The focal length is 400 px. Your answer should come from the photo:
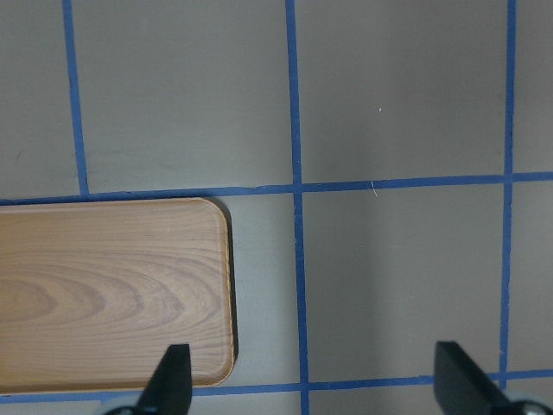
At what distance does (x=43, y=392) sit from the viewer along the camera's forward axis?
47.7 cm

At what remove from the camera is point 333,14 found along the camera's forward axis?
0.436m

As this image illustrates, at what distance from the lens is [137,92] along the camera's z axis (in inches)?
17.45

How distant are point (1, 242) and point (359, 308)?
421mm

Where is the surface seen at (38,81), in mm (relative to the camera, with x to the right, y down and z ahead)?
(-268, -138, 441)

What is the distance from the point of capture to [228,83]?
0.443 metres

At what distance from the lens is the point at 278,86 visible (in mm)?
444

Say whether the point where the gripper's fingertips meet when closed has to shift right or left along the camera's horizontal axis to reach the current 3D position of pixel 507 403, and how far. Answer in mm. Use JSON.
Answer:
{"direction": "right", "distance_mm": 52}

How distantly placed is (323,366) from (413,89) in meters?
0.338

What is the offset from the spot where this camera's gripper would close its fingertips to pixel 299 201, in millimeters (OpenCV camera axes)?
(10, -65, 297)

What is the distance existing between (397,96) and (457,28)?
0.322 ft

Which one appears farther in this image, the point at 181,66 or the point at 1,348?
the point at 1,348

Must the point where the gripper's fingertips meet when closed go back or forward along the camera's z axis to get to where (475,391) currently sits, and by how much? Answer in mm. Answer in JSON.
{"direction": "back", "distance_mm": 45}

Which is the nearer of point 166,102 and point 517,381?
point 166,102

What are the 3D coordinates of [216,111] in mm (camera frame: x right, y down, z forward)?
(-71, -106, 446)

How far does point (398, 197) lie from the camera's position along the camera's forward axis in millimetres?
458

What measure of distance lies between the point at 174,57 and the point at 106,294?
11.05 inches

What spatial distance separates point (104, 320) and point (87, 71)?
284mm

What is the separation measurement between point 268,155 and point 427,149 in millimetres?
180

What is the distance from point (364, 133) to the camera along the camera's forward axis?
450mm

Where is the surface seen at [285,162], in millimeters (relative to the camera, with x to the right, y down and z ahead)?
(6, -50, 453)

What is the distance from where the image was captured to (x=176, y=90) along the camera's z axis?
443 millimetres

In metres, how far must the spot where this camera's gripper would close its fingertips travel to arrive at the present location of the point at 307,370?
0.348

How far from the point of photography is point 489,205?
460 mm
